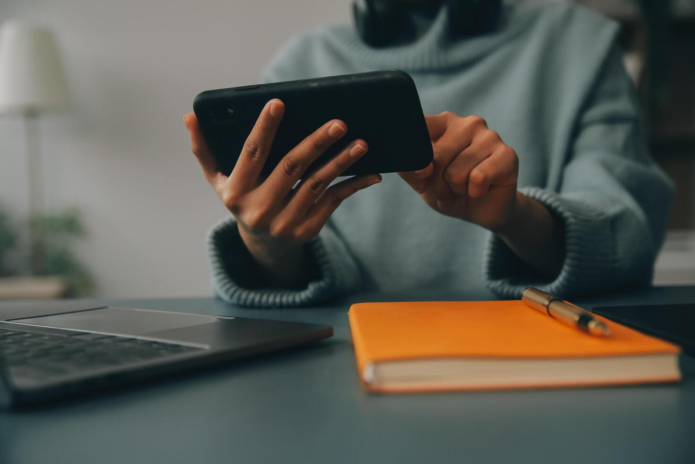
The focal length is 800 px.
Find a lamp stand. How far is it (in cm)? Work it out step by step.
Pixel: (35, 191)
Endpoints: (32, 111), (36, 272)
Span in pixels = √((36 − 32)² + (272 − 111)²) = 161 px
Real span ≈ 39.7 cm
Distance = focal length × real span ÷ span in pixels = 800 × 39.7 ÷ 161 = 197.3 cm
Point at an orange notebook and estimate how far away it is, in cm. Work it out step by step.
Pixel: (496, 348)
Endpoints: (354, 339), (677, 359)
Span in pixels = √((677 − 354)² + (359 − 339)²) = 324 px
Real span ≈ 18.4 cm
Distance = focal length × real span ÷ span in pixels = 800 × 18.4 ÷ 324 = 45.4 cm
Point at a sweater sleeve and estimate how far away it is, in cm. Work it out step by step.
Pixel: (597, 200)
Endpoints: (564, 294), (619, 50)
Span in pixels = √((619 − 564)² + (294 − 50)²) = 250 px
Real span ≈ 26.0 cm
Distance = focal length × real span ÷ span in pixels = 800 × 26.0 ÷ 250 = 83.2 cm
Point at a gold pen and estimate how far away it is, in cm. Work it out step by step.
Pixel: (563, 311)
Endpoints: (522, 293), (609, 333)
Span in pixels = √((609 − 522)² + (333 − 293)²) = 96 px
Real span ≈ 6.1 cm
Distance = focal length × real span ÷ span in pixels = 800 × 6.1 ÷ 96 = 50.8 cm
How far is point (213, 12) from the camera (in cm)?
196.1
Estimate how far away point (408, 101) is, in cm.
59.5
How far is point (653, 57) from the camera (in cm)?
174.7
